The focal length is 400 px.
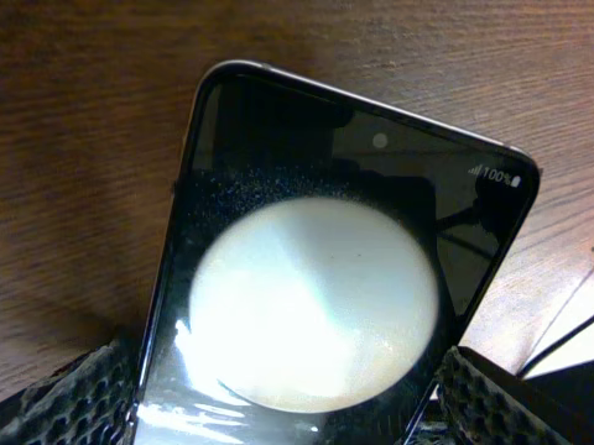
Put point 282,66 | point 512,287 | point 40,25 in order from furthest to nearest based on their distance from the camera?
point 512,287
point 282,66
point 40,25

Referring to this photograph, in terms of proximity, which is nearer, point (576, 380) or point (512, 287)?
point (576, 380)

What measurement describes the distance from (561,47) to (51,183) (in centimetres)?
15.9

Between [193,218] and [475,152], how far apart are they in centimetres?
5.5

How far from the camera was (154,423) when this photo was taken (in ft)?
0.324

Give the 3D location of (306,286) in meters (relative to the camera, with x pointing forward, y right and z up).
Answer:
(0.084, 0.002, -0.013)

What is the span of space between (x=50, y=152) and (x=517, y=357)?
29.4cm

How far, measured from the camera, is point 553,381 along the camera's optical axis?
10.5 cm

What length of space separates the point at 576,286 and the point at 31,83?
0.310 meters

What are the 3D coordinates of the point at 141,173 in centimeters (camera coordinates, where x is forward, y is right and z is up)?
(7.9, -3.1, 1.0)

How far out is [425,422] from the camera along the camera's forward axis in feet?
0.347

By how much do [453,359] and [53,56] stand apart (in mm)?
100

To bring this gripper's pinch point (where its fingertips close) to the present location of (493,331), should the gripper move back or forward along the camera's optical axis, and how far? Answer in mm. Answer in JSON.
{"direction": "forward", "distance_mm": 127}

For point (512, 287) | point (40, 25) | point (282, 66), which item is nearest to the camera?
point (40, 25)

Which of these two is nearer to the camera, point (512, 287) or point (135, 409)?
point (135, 409)

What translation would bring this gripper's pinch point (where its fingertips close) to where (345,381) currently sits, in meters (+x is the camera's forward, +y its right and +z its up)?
(0.001, 0.013, -0.004)

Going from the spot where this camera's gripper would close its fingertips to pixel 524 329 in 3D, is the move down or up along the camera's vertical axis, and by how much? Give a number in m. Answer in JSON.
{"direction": "down", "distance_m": 0.032}

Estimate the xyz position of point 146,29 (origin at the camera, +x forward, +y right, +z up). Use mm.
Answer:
(68, -26, 33)

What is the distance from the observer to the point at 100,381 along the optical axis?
0.082 meters

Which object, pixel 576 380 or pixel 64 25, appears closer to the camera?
pixel 64 25

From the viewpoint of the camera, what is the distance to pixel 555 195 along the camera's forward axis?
18.6cm

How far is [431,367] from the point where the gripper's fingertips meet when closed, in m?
0.034

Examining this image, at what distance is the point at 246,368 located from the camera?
0.092 m

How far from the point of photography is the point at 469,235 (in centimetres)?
8.3

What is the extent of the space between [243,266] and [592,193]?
21.0 cm

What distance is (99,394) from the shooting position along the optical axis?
8.2cm

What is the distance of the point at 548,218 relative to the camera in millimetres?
194
